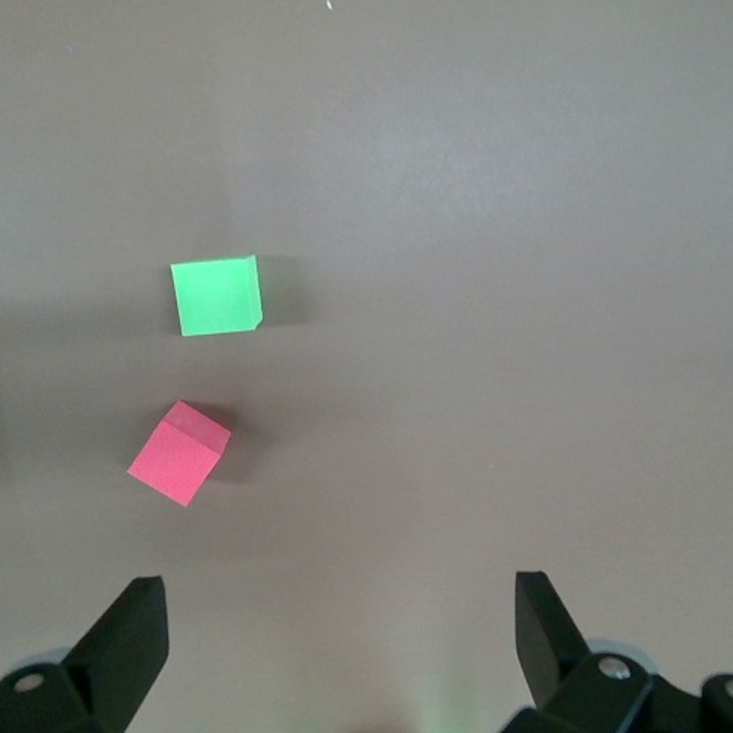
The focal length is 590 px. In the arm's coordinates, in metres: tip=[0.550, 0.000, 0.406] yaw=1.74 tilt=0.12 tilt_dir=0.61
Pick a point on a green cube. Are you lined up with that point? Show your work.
Green cube: pixel (219, 298)
Going straight down, the gripper lands at: (343, 336)
Offset right in the image ≈ -0.102 m
Offset up in the image ≈ 0.045 m
Image right, in the arm's axes = (cos(yaw), sin(yaw)) = (cos(1.74), sin(1.74)) = (-0.168, 0.986)
Image up, in the arm's axes = (-sin(yaw), cos(yaw)) = (-0.986, -0.168)
Move = offset right × image right + offset up × image up = -0.102 × (-0.168, 0.986) + 0.045 × (-0.986, -0.168) = (-0.027, -0.108) m
New position = tip + move = (0.550, 0.000) + (-0.027, -0.108) = (0.523, -0.108) m
Distance to move = √((-0.027)² + (-0.108)²) = 0.111 m
Lined up (within 0.02 m)? 0.111 ≥ 0.02, so no
